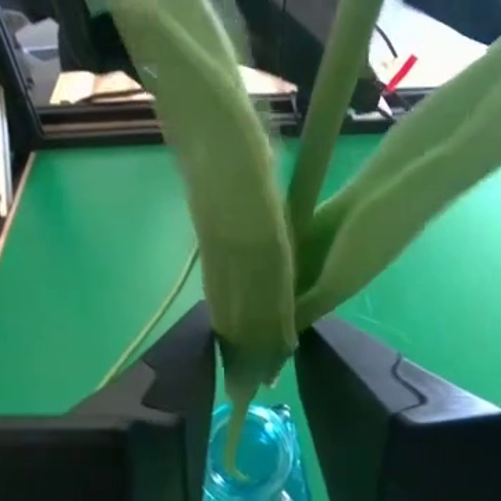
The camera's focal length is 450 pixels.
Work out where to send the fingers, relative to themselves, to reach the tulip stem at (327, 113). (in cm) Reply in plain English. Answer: Should be 0.7 centimetres to the right, 5.0 centimetres up and 1.7 centimetres back.
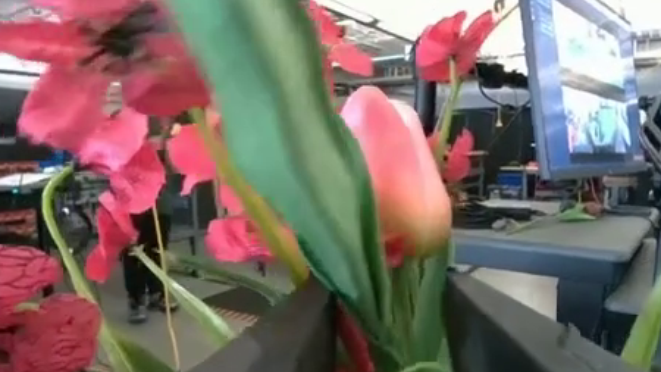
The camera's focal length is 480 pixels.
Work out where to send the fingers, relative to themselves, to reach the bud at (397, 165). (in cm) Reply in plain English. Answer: Should be 0.1 centimetres to the right, 2.7 centimetres up and 1.0 centimetres forward.
